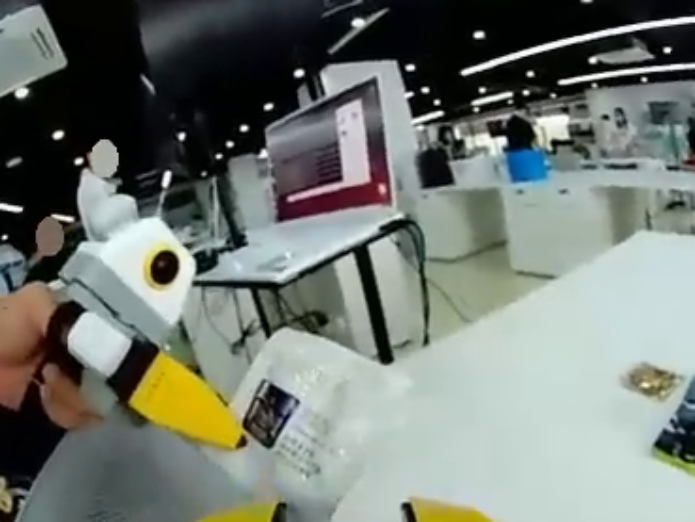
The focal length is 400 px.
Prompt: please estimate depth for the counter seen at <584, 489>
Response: 240 mm

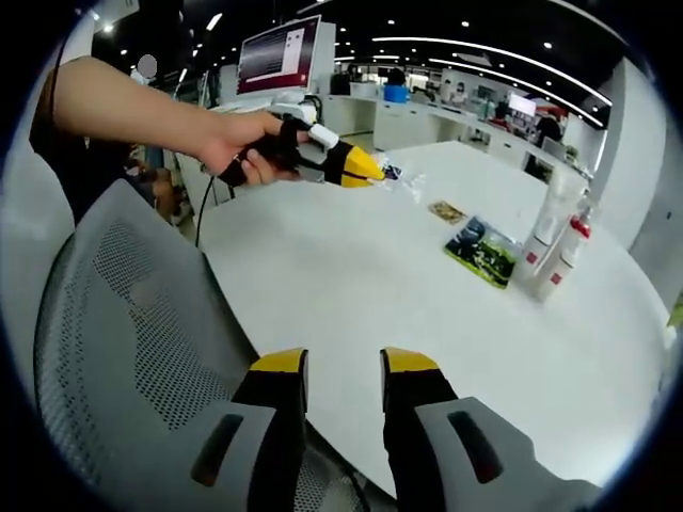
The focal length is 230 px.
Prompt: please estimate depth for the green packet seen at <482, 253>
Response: 315 mm

